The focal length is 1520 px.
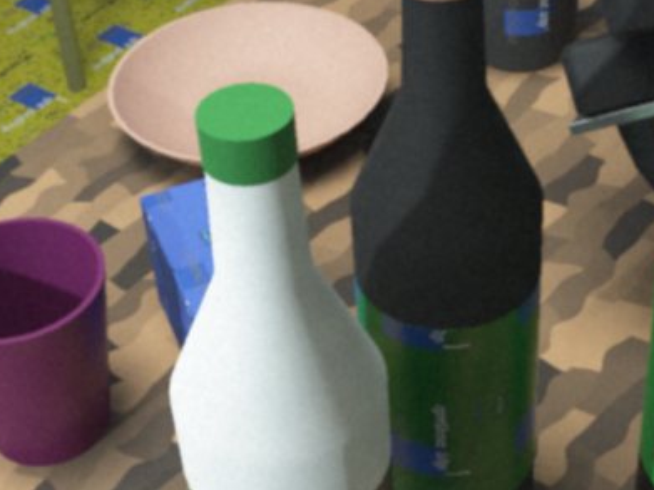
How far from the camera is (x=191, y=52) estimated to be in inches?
39.61

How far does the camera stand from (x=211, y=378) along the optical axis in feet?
1.637

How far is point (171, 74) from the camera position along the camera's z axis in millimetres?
994

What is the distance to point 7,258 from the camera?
757 millimetres

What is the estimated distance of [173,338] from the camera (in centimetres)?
82.0

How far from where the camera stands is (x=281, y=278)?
1.570ft

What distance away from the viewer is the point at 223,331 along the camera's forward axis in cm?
49.2

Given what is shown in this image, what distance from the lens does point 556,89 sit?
97.2 centimetres

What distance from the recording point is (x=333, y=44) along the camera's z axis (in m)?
0.996
